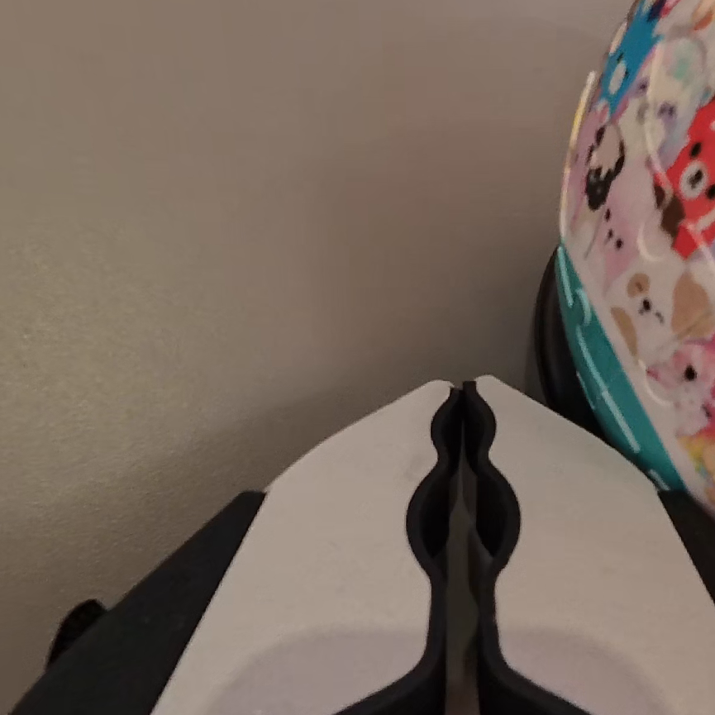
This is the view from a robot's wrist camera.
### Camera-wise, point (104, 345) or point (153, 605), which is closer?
Point (153, 605).

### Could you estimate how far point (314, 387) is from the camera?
~14.6cm.

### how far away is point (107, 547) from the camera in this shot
~13.2cm.

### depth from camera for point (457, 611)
~13.6cm.

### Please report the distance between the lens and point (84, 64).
~15.9cm.

